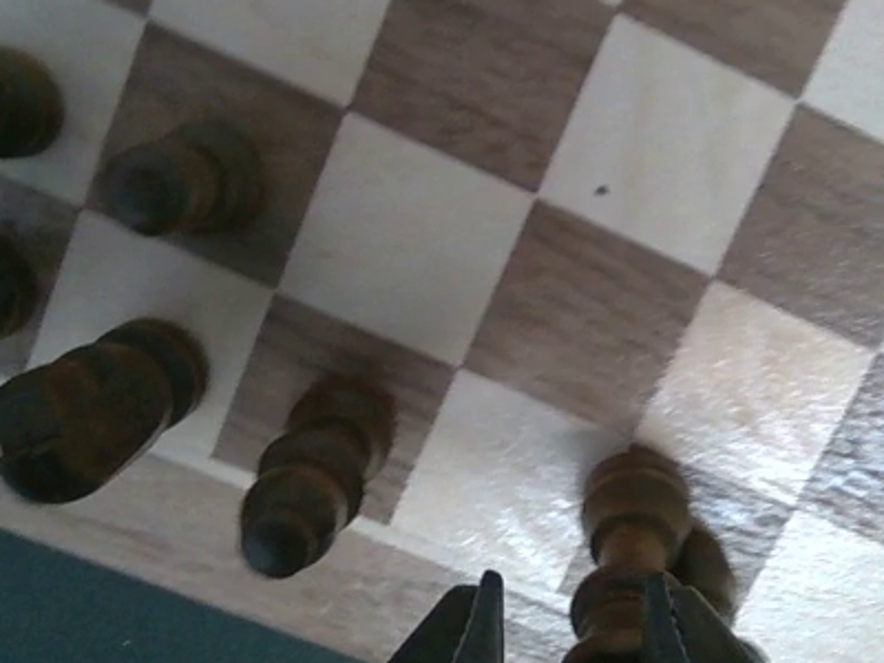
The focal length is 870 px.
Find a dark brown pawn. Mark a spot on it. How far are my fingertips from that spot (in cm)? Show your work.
Where the fingertips would meet: pixel (577, 629), depth ≈ 9.6 cm
Dark brown pawn: pixel (314, 469), depth ≈ 10.8 cm
Ahead = object depth − fingertip depth = 10.8 − 9.6 = 1.2 cm
Right of the fingertips ≈ -3.3 cm
Down from the fingertips ≈ -1.6 cm
Total distance = √(ahead² + right² + down²) = √(1.2² + (-3.3)² + (-1.6)²) = 3.9 cm
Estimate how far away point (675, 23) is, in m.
0.128
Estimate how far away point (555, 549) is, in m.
0.146
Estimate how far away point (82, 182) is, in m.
0.128
